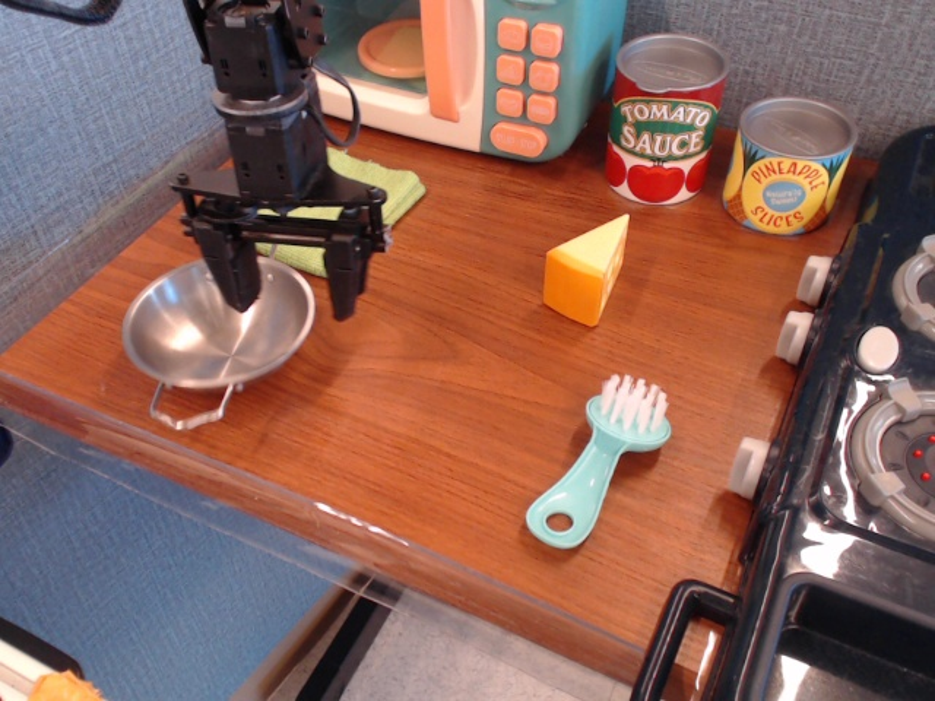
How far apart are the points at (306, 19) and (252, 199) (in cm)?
8.2
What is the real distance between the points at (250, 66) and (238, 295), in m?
0.121
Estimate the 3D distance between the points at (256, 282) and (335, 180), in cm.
8.1
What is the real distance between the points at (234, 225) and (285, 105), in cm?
7.5
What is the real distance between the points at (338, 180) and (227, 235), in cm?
5.9
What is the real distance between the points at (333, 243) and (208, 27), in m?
0.103
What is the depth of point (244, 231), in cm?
42.1
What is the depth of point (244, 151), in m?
0.386
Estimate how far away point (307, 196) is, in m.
0.400
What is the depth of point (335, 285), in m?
0.419
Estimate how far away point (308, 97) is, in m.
0.398
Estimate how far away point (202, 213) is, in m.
0.418
